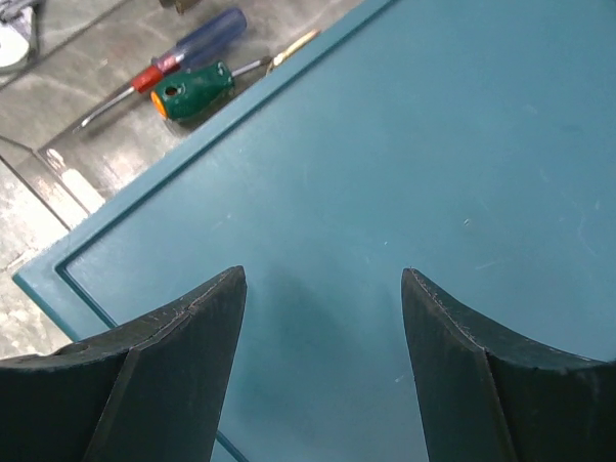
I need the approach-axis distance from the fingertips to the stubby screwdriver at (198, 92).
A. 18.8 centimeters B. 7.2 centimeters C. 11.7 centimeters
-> A
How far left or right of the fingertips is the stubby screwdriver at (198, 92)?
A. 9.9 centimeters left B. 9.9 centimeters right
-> A
